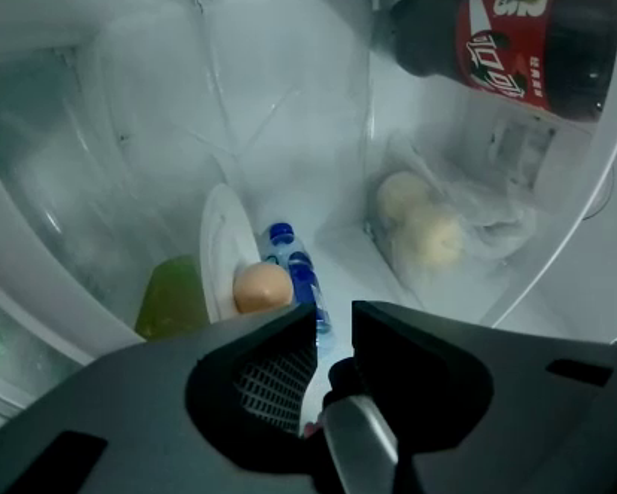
How far is the point at column 380, row 6 from me, looking through this camera (millimeters)? Reply in plain English.
I'd say 151 millimeters.
How much larger is the depth of the point at column 462, row 154 than that of the point at column 371, row 124 (millimeters)? Reply in plain English.
48 millimeters farther.
Say how far the point at column 380, row 6 is from the point at column 419, row 118. In millimeters, please. Reply in plain English.
Straight line: 183 millimeters.
From where this photo was taken, how far away is the point at column 145, row 307 (millimeters)? Reply in plain English.
Maybe 271 millimeters.
the depth at the point at column 538, row 206 (millimeters)? Reply in plain English.
Looks like 231 millimeters.
In this picture, how far from the camera is the point at column 458, row 250 (millimeters)? Reply in plain English.
253 millimeters from the camera.
Report the depth value at the point at column 419, row 118. In millimeters, please. Reply in plain English.
Depth: 289 millimeters.
